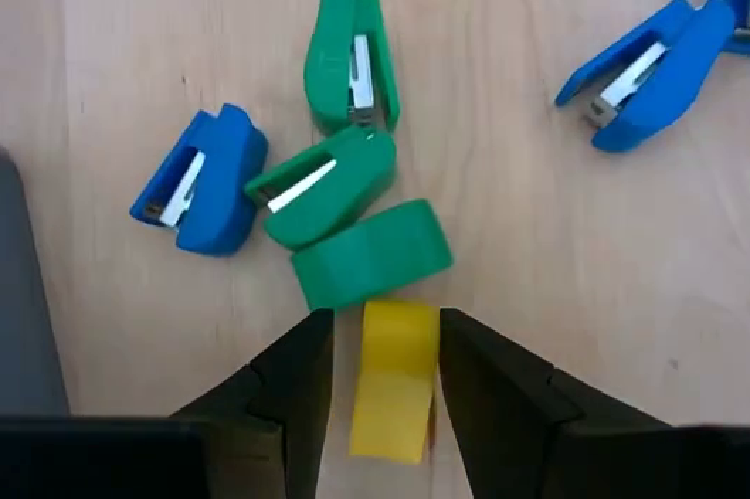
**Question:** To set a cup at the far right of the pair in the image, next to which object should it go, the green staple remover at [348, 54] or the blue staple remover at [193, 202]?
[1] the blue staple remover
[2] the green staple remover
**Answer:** 2

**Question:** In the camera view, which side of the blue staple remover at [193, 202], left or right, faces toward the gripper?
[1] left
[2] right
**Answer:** 2

